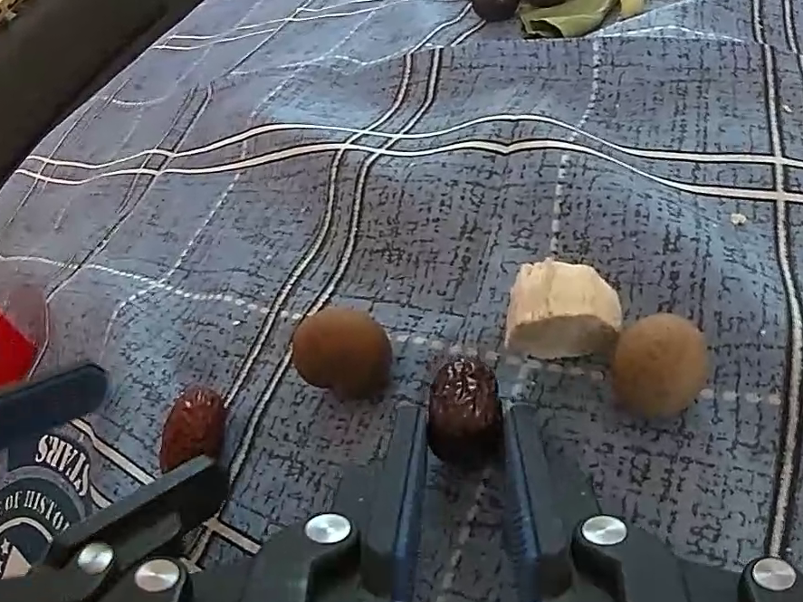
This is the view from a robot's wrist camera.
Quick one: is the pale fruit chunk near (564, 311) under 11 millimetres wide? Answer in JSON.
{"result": false}
